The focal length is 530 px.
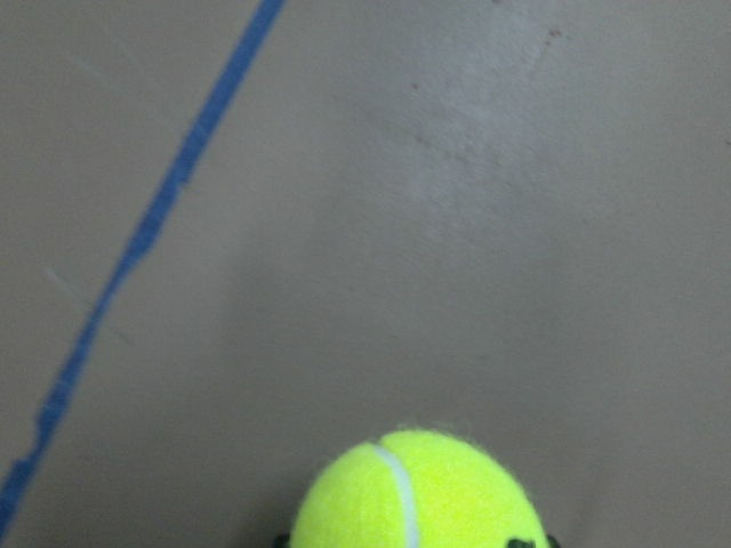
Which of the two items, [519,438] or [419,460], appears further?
[519,438]

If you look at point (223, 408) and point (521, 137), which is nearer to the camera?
point (223, 408)

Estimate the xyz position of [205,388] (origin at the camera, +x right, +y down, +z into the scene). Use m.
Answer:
(-0.078, 0.056, 0.255)

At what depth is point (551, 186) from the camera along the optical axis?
0.897 feet

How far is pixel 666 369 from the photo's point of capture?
0.263 metres

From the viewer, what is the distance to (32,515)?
245mm

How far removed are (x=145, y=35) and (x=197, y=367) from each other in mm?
175

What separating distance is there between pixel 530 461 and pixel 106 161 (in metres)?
0.258

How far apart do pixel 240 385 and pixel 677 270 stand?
0.227m

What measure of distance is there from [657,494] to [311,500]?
19.1 centimetres

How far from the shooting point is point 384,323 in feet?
0.858

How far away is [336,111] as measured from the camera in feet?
0.903

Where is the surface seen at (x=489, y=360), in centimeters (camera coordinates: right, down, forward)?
(6.0, 4.3, 26.1)

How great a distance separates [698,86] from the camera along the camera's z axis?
284mm

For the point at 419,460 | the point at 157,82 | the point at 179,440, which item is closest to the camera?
the point at 419,460

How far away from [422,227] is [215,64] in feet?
0.453

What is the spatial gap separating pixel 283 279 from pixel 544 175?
0.473 ft

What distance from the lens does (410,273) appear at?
26.5 cm

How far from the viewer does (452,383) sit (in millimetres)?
259

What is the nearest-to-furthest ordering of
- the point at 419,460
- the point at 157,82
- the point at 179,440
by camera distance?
1. the point at 419,460
2. the point at 179,440
3. the point at 157,82

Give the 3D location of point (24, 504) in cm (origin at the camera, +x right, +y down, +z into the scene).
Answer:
(-16.0, 10.8, 24.5)

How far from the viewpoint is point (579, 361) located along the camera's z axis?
262mm
